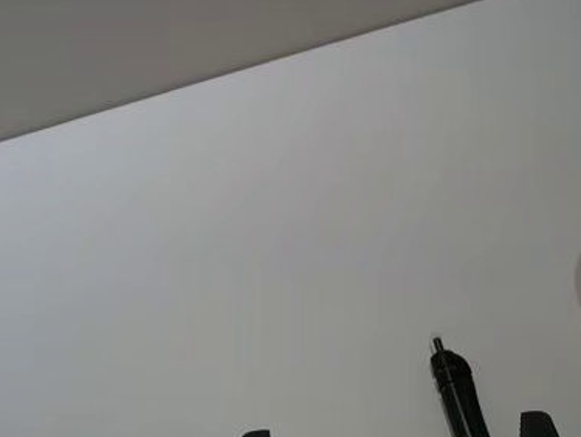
the spot at 278,220 depth: 0.335 meters
front-most of the spot at 343,50, the spot at 567,223: the spot at 567,223
the spot at 82,75 depth value: 0.399 meters
less depth (the spot at 268,337 vs the spot at 423,44): the spot at 268,337
the spot at 53,228 distance to camera: 0.350 meters
d(the spot at 423,44, the spot at 278,220): 0.189 meters
